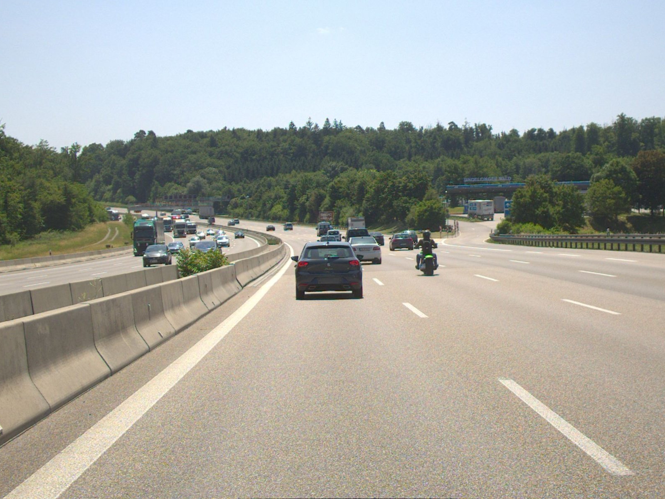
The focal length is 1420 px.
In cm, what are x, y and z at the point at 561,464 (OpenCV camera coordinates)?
(164, 153, 1017)

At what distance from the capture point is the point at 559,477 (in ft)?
31.9

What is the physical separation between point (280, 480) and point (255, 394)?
543cm

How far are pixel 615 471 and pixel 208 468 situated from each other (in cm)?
285

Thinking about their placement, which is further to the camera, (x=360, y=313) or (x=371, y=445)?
(x=360, y=313)

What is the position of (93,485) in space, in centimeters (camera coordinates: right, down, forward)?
(-157, 154, 937)

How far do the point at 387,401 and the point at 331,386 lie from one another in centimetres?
157

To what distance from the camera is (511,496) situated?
29.4ft

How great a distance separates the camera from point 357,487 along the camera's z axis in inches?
366

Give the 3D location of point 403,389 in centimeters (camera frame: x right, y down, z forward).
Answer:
(77, 151, 1548)

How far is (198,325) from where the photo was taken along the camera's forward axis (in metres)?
25.2

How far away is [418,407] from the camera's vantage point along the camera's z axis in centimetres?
1363

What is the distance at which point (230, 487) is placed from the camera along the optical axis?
9318 mm

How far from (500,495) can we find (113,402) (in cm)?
626

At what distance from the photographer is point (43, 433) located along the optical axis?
452 inches

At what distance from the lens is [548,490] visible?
9.09 m

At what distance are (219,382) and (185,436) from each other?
4.59 m

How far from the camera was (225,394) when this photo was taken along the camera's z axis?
15105 millimetres

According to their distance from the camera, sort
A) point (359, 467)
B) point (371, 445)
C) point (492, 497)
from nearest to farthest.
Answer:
point (492, 497) → point (359, 467) → point (371, 445)

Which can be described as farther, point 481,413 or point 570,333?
point 570,333

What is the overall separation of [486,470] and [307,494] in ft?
4.96

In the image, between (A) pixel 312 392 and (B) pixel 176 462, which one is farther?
(A) pixel 312 392

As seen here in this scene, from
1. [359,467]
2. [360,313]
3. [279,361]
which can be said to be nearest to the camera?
[359,467]
